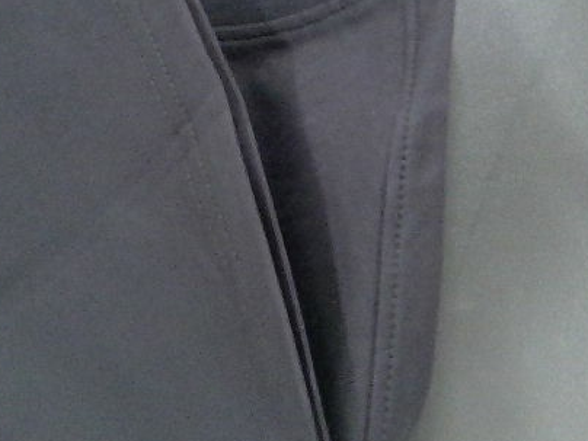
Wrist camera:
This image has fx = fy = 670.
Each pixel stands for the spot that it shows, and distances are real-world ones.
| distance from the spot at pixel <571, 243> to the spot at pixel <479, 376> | 4.4 cm |
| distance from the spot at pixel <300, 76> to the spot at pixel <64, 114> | 7.2 cm |
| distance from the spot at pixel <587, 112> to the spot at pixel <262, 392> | 11.8 cm |
